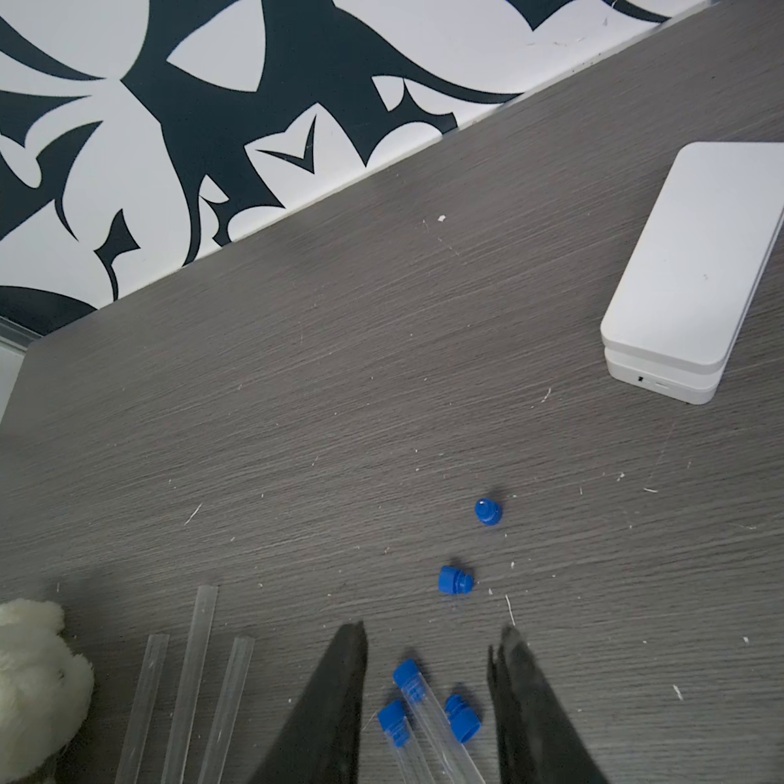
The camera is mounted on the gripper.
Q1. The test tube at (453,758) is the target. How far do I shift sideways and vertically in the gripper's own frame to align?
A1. Right: 0.5 centimetres, down: 20.7 centimetres

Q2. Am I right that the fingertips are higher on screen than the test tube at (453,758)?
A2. Yes

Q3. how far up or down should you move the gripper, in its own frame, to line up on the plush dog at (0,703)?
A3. Down: 23.1 centimetres

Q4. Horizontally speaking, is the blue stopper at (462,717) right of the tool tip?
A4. Yes

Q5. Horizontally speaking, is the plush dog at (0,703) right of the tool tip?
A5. No

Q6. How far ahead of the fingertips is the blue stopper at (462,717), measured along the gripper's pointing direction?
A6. 8.9 centimetres

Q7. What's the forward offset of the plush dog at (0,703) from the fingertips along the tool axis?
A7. 12.0 centimetres

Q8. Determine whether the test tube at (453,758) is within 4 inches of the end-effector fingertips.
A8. No

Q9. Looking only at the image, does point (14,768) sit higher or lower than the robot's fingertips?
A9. Lower

